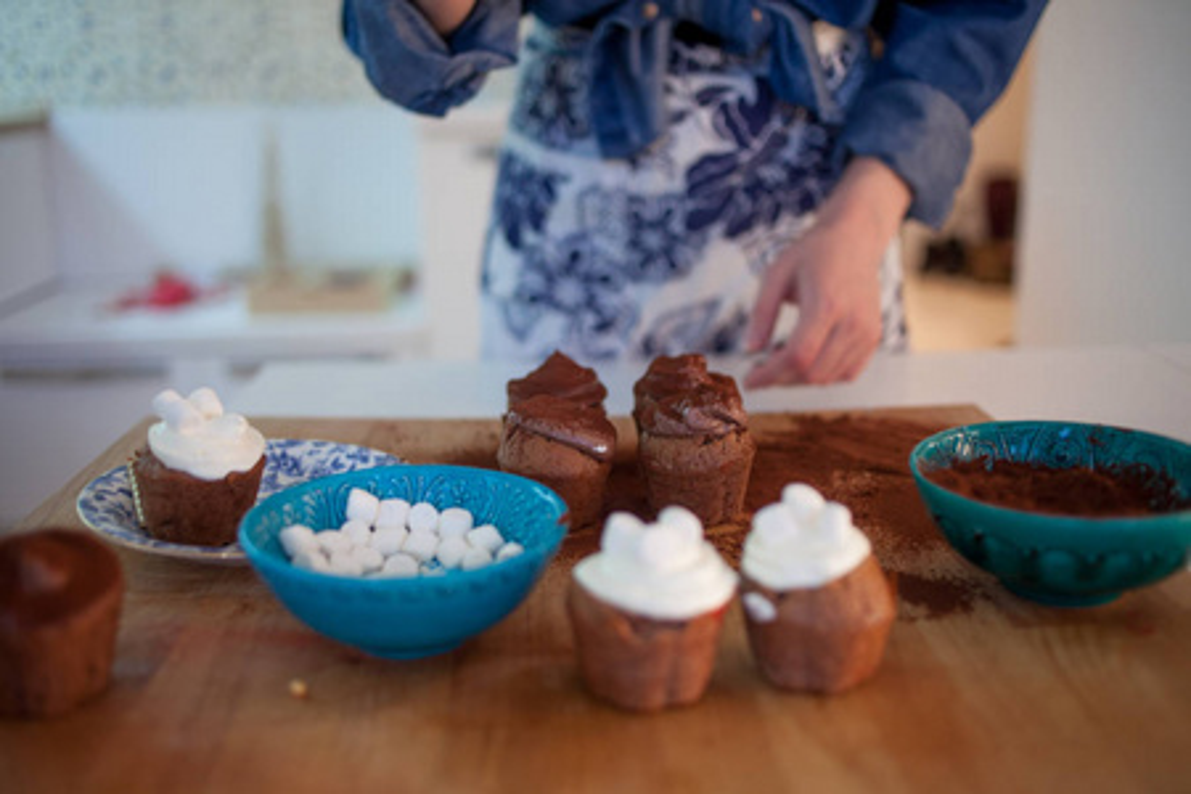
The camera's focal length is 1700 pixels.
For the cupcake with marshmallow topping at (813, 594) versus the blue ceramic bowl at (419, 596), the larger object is the blue ceramic bowl.
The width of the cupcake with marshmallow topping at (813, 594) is 6.2 cm.
